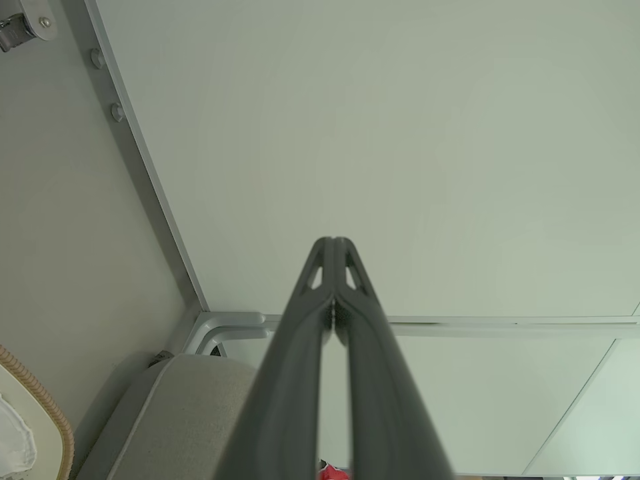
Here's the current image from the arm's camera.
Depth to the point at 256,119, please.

I'd say 22.7 inches.

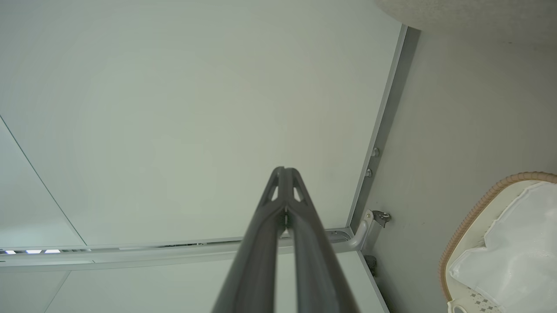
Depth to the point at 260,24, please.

I'd say 21.2 inches.

